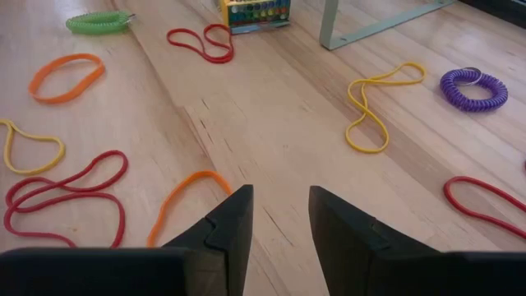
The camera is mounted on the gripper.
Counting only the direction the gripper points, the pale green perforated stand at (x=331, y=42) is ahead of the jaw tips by 8in.
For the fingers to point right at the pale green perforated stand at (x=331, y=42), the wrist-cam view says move up.
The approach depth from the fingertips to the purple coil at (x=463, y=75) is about 6in.
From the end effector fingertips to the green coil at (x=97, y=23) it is 12in.
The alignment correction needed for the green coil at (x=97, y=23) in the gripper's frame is 8in to the left and 3in up.
